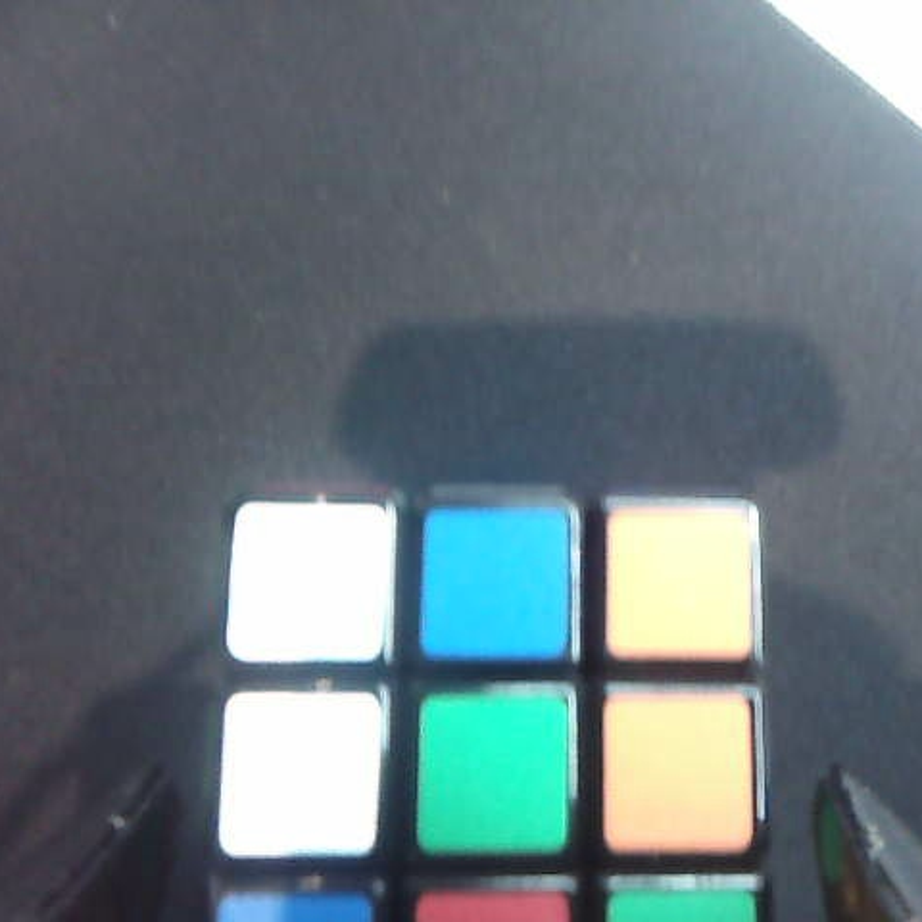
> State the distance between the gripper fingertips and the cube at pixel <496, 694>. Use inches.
0.6 in.
